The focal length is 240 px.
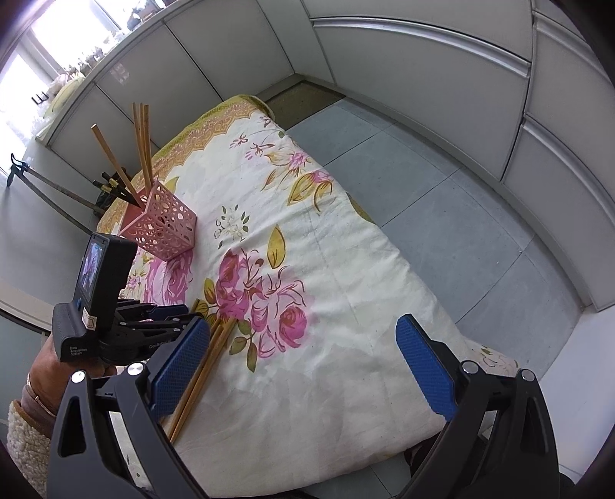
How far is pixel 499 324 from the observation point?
370 millimetres

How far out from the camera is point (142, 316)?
0.227 m

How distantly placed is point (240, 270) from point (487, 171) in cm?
59.0

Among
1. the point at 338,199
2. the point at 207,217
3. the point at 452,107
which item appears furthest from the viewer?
the point at 452,107

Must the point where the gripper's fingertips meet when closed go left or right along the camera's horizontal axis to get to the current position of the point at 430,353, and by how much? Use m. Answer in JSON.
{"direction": "right", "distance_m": 0.048}

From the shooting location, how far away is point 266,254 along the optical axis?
0.267 m

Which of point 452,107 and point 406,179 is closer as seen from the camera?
point 452,107

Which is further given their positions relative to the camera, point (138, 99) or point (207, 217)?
point (138, 99)

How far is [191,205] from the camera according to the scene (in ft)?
1.225

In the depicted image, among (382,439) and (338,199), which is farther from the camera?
(338,199)

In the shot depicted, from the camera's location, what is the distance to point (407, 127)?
26.60 inches

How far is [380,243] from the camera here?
0.222 m

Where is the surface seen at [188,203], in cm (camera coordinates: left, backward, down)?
(20.2, -37.9, -9.0)

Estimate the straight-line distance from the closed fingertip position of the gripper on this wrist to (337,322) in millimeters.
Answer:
85

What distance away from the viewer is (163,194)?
286 mm

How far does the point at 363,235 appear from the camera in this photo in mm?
232

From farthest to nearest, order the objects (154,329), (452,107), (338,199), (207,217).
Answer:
(452,107) > (207,217) > (338,199) > (154,329)

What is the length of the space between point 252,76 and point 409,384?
1286mm

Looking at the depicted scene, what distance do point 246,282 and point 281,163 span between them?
17.7 cm

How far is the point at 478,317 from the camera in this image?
15.69 inches

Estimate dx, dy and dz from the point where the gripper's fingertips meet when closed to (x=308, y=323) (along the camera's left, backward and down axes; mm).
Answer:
(-4, -86, 28)

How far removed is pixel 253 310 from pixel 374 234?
14.9 cm

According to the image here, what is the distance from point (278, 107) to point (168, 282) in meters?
1.041

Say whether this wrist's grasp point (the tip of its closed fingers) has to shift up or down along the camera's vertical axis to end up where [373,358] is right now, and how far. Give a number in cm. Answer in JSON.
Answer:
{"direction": "down", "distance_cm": 5.1}

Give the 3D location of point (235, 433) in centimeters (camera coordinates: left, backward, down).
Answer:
(7.1, -18.9, 19.0)

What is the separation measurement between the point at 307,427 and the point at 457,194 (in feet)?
2.056

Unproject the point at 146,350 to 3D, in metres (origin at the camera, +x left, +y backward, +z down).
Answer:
(0.135, -0.159, 0.083)
